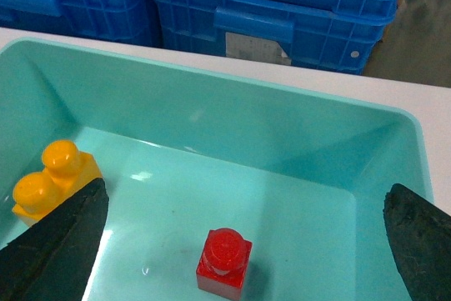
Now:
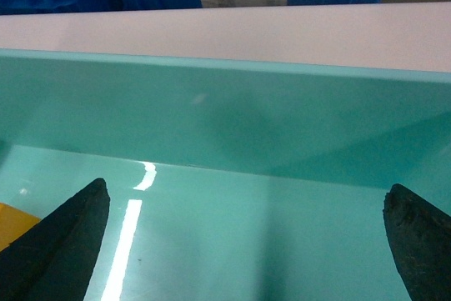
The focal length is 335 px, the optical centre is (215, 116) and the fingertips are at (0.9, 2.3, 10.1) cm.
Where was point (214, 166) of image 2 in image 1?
[228, 159]
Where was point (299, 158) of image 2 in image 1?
[288, 157]
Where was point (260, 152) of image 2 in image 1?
[261, 150]
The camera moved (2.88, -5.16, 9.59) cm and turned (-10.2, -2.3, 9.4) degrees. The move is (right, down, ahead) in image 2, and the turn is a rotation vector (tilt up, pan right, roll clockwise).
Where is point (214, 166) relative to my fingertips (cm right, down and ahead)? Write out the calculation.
In image 1: (228, 159)
Lens distortion: small
Corrected for the turn = (228, 159) rotated by (10.2, 2.3, -9.4) degrees = (243, 96)
Shift in y = 96 - 166 = -70 px
Pixels from centre = 96 - 116 = -20 px
Depth = (focal length * move down - pixels from centre * move ahead) / shift = (335 * (-5.16) - (-20) * 9.59) / (-70) = (-1728.6 - (-191.8)) / (-70) = -1536.8 / (-70) = 22.0 cm
Right of the camera = (x - centre x) * depth / focal length = (214 - 215) * 22.0 / 335 = -0.1 cm
Down from the camera = (y - centre y) * depth / focal length = (166 - 116) * 22.0 / 335 = 3.3 cm
Offset = (right, down, depth) - fingertips = (-0.1, 3.3, 22.0) - (0.9, 2.3, 10.1) = (-1.0, 1.0, 11.9) cm
Between the fingers? no
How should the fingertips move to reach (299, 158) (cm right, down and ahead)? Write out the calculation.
In image 1: (288, 157)
Lens distortion: small
Corrected for the turn = (288, 157) rotated by (10.2, 2.3, -9.4) degrees = (303, 84)
Shift in y = 84 - 158 = -74 px
Pixels from centre = 84 - 116 = -32 px
Depth = (focal length * move down - pixels from centre * move ahead) / shift = (335 * (-5.16) - (-32) * 9.59) / (-74) = (-1728.6 - (-306.88)) / (-74) = -1421.72 / (-74) = 19.2 cm
Right of the camera = (x - centre x) * depth / focal length = (299 - 215) * 19.2 / 335 = 4.8 cm
Down from the camera = (y - centre y) * depth / focal length = (158 - 116) * 19.2 / 335 = 2.4 cm
Offset = (right, down, depth) - fingertips = (4.8, 2.4, 19.2) - (0.9, 2.3, 10.1) = (3.9, 0.1, 9.1) cm
Between the fingers? no
